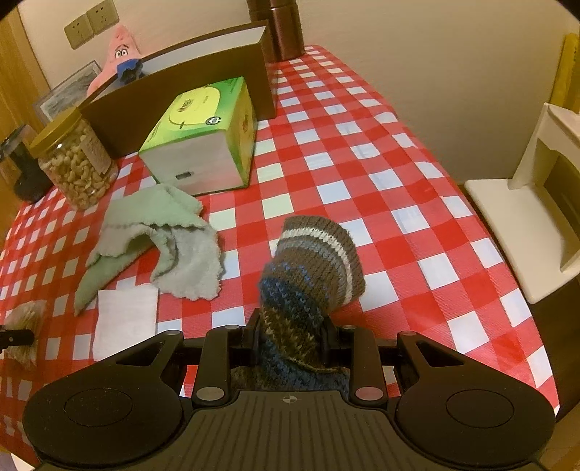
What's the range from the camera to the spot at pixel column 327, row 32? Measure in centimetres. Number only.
55.6

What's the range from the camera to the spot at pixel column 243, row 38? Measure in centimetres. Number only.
42.4

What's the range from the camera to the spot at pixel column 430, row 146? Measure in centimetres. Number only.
91.9

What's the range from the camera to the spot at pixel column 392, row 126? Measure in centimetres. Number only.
30.2

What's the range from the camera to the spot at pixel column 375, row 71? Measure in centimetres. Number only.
66.2

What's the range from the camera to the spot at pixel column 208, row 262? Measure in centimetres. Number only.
21.7

